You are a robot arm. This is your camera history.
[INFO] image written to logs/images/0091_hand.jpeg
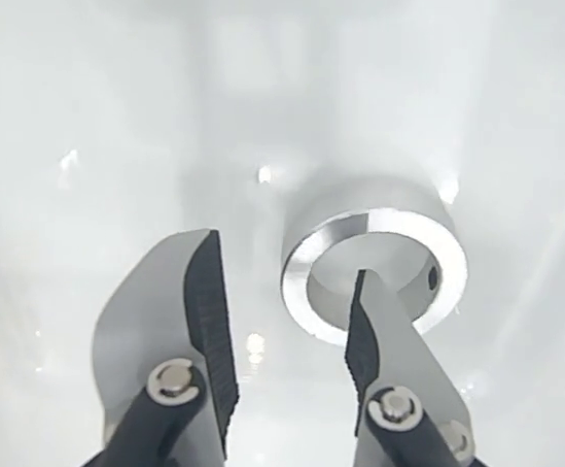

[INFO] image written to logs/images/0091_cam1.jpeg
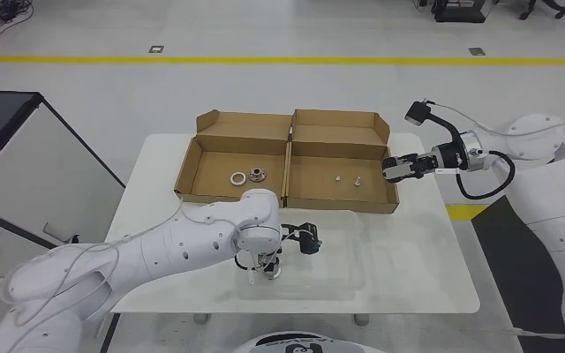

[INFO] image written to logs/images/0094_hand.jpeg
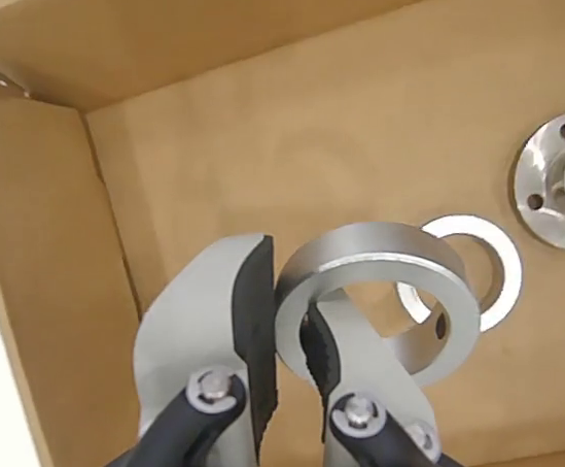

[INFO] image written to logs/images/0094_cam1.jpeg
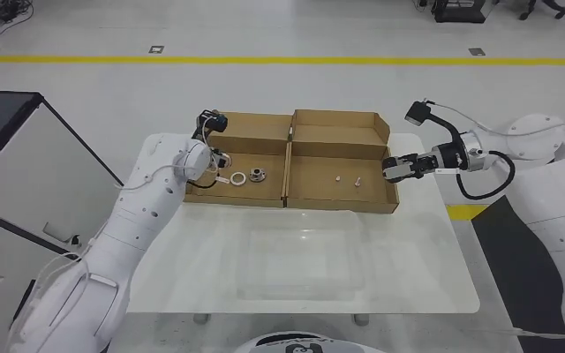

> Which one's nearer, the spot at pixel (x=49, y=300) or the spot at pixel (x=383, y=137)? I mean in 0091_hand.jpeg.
The spot at pixel (x=383, y=137) sits closer.
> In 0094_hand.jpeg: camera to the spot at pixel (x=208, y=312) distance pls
The spot at pixel (x=208, y=312) sits about 0.098 metres away.
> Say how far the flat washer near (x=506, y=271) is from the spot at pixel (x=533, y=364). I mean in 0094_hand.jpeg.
The distance is about 0.045 metres.
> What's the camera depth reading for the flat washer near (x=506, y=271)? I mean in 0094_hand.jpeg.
0.193 metres from the camera.
